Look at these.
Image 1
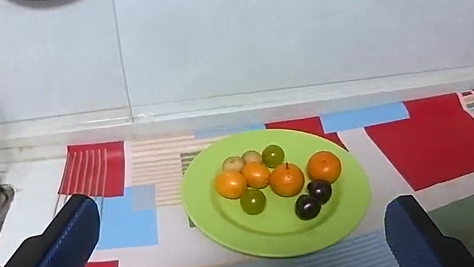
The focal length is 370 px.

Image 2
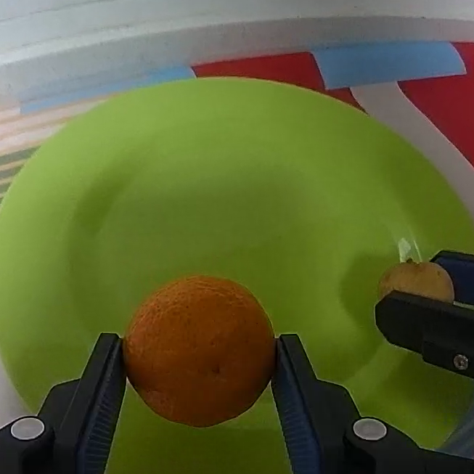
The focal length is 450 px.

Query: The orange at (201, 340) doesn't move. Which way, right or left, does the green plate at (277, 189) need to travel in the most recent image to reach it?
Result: left
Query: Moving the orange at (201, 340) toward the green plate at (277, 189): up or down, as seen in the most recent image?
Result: up
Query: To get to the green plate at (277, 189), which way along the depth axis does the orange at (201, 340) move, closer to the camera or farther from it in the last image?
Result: farther
